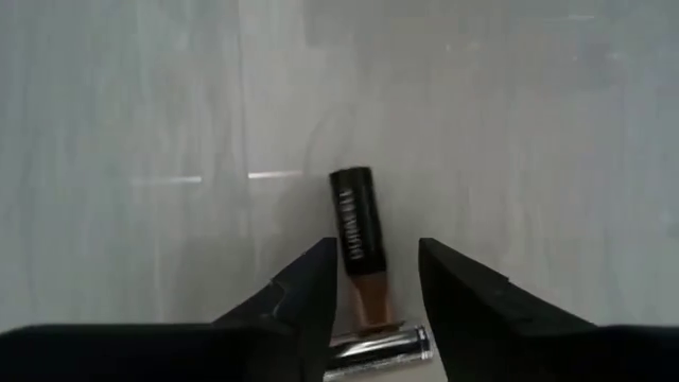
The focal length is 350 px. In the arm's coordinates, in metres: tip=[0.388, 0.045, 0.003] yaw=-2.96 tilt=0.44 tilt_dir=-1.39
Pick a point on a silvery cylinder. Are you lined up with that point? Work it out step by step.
Silvery cylinder: at (379, 345)
Where the gripper would land: (375, 251)
Offset right in the picture ~ 0.001 m
Offset up in the picture ~ -0.028 m
Picture right, in the arm's axes = (cos(yaw), sin(yaw)) = (cos(-2.96), sin(-2.96)) = (-0.984, -0.181)
Picture up, in the arm's axes = (-sin(yaw), cos(yaw)) = (0.181, -0.984)
Move = offset right * picture right + offset up * picture up = 0.001 * (-0.984, -0.181) + (-0.028) * (0.181, -0.984) = (-0.006, 0.027) m
Target = tip + move = (0.388, 0.045) + (-0.006, 0.027) = (0.382, 0.072) m
Length of the move = sqrt((-0.006)**2 + 0.027**2) = 0.028 m
Lined up (within 0.02 m)? 0.028 >= 0.02, so no
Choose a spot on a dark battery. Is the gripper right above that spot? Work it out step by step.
Dark battery: at (359, 216)
Where the gripper would land: (375, 251)
Offset right in the picture ~ -0.006 m
Offset up in the picture ~ 0.011 m
Picture right, in the arm's axes = (cos(yaw), sin(yaw)) = (cos(-2.96), sin(-2.96)) = (-0.984, -0.181)
Picture up, in the arm's axes = (-sin(yaw), cos(yaw)) = (0.181, -0.984)
Move = offset right * picture right + offset up * picture up = -0.006 * (-0.984, -0.181) + 0.011 * (0.181, -0.984) = (0.008, -0.010) m
Target = tip + move = (0.388, 0.045) + (0.008, -0.010) = (0.396, 0.035) m
Length of the move = sqrt(0.008**2 + (-0.010)**2) = 0.013 m
Lined up (within 0.02 m)? 0.013 < 0.02, so yes
